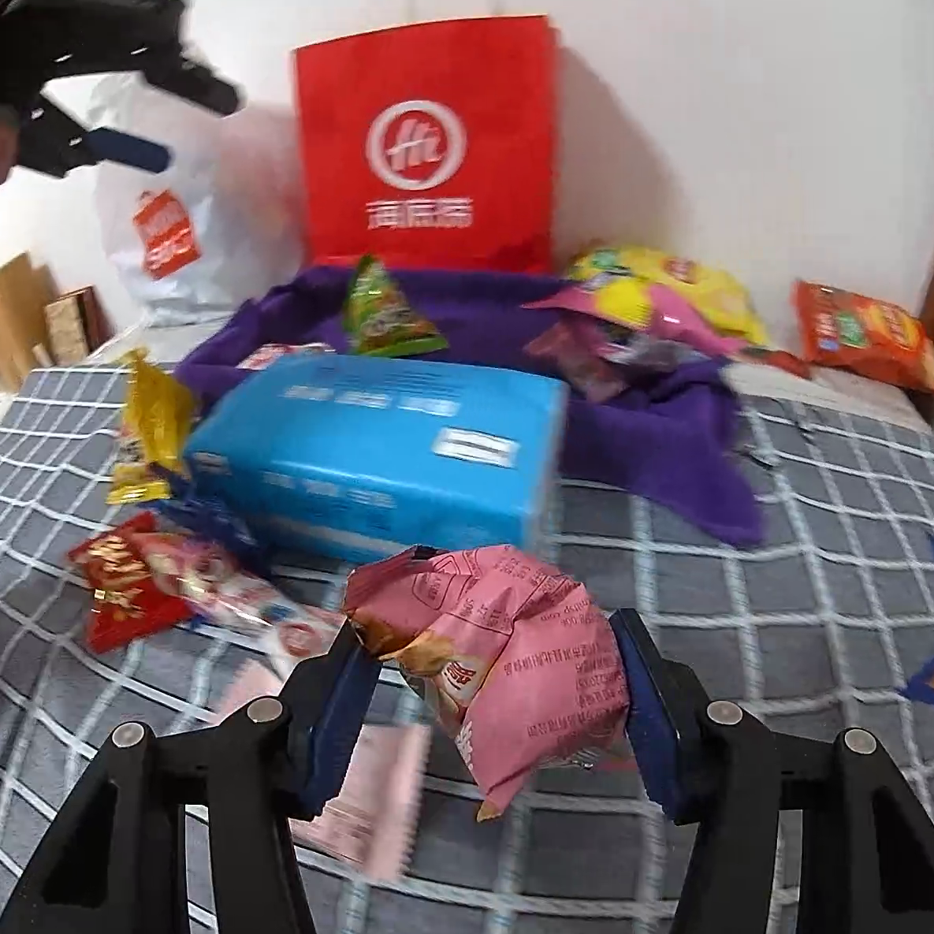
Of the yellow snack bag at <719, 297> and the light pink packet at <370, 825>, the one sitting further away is the yellow snack bag.
